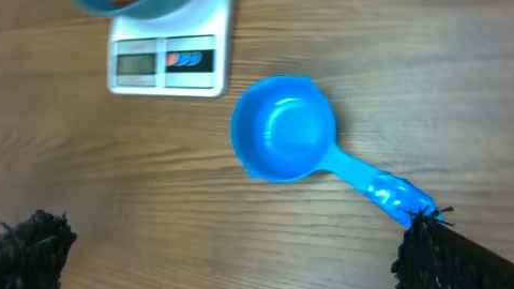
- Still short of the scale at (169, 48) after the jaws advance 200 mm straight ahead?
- yes
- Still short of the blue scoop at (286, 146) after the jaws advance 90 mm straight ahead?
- yes
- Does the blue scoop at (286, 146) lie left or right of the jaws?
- Right, judging by the image.
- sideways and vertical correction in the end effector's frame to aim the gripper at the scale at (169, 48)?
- Aligning the claw with the scale at (169, 48) in the gripper frame takes 7.8 cm to the left and 3.0 cm down.
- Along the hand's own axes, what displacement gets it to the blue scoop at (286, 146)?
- You'd move 4.3 cm to the right, 9.6 cm down and 20.5 cm forward.
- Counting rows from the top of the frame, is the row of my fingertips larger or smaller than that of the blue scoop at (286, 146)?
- The row number is larger for the fingertips.
